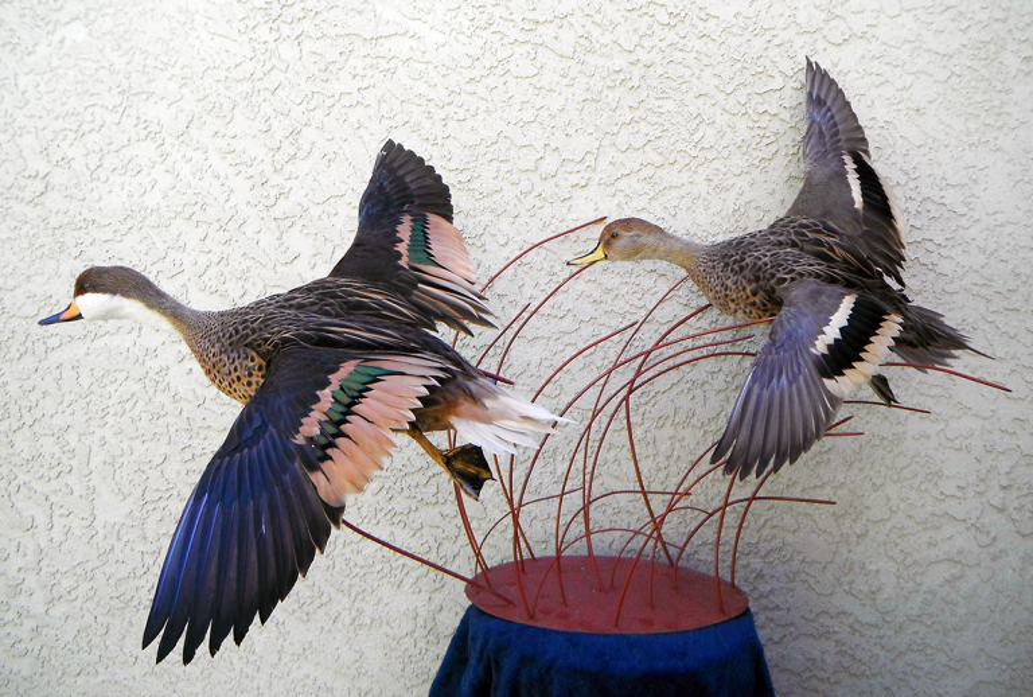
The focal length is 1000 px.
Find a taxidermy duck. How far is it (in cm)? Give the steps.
Position in the image: (319, 400)
Edge pixels: (145, 646), (448, 190)
Apparent size = √((448 - 145)² + (646 - 190)²) = 547 px
Physical size ≈ 46.0 cm
Depth = focal length × physical size / apparent size = 1000 × 46.0 / 547 = 84.1 cm
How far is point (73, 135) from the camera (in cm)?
118.5
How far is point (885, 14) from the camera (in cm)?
118.5
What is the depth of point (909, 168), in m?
1.196
